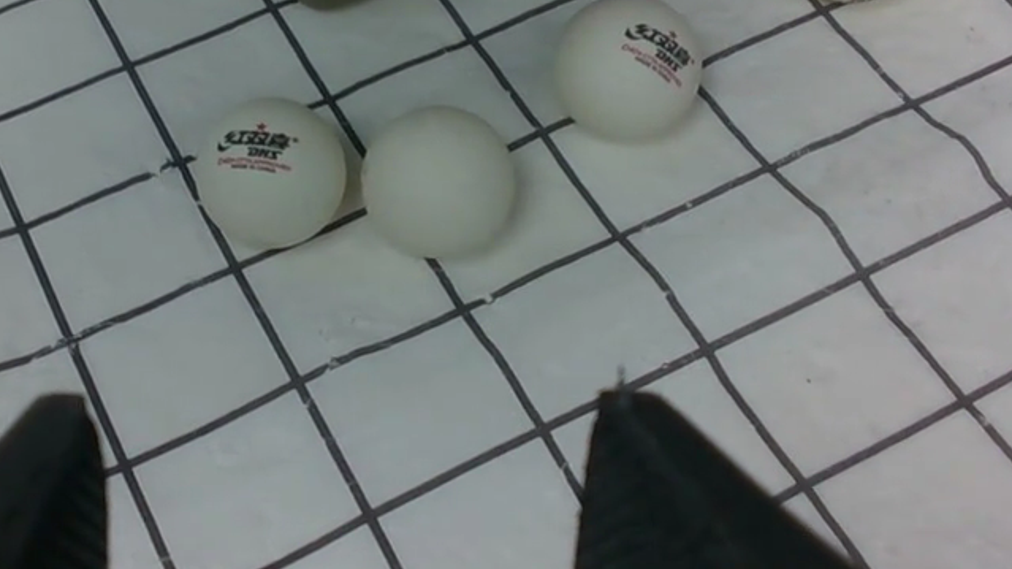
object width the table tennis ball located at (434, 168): 3.9 cm
